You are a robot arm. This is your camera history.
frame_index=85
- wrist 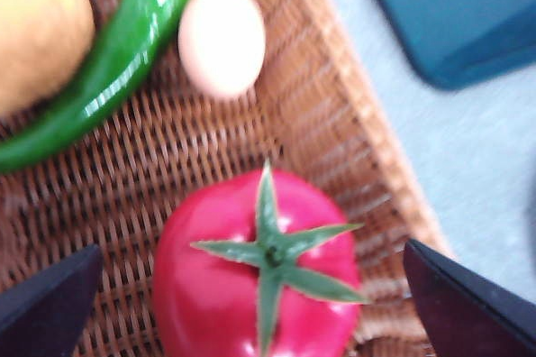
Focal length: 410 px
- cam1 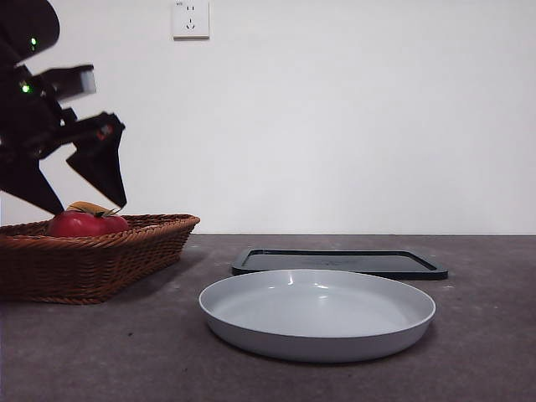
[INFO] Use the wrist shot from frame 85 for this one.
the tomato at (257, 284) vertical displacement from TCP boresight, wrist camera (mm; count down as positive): 13
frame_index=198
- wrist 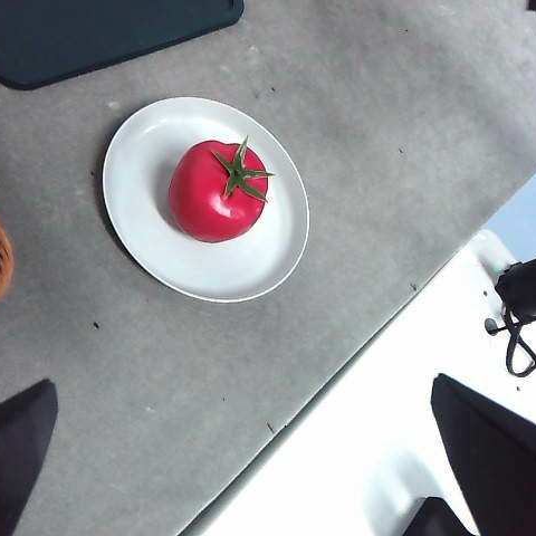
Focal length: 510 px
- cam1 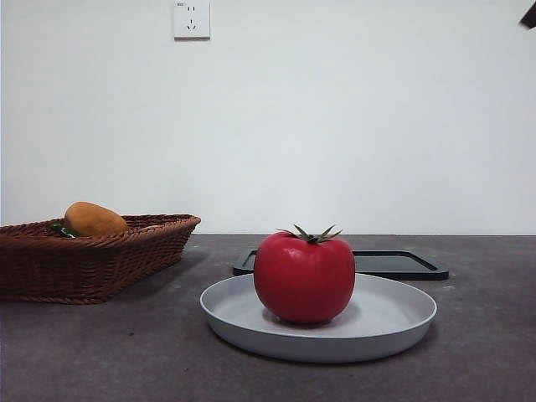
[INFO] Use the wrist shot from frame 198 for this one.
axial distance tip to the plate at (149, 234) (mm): 289
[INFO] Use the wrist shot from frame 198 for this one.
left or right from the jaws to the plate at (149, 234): left
